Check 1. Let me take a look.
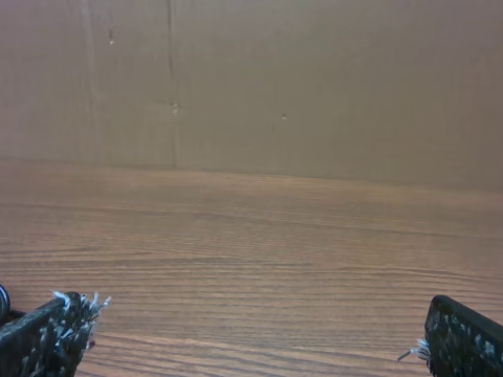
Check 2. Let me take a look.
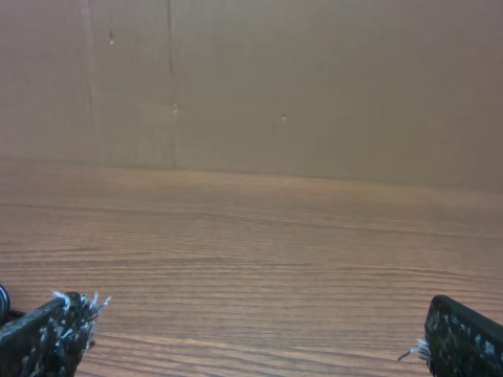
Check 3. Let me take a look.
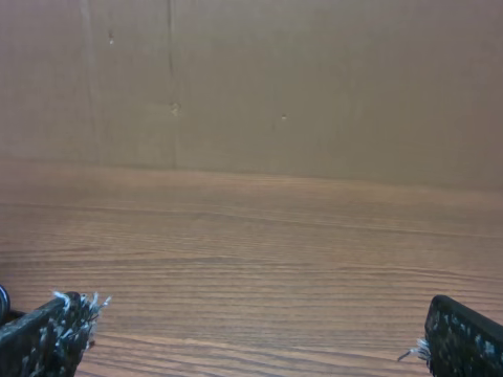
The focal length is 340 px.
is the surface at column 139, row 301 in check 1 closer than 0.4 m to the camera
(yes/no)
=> yes
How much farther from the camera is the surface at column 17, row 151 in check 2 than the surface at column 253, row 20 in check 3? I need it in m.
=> 0.12 m
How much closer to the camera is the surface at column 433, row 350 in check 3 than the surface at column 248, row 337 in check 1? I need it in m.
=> 0.21 m
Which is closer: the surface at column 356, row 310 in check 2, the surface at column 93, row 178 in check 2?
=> the surface at column 356, row 310 in check 2
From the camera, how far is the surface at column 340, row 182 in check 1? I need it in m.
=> 0.62 m
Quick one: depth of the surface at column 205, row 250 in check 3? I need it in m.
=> 0.42 m
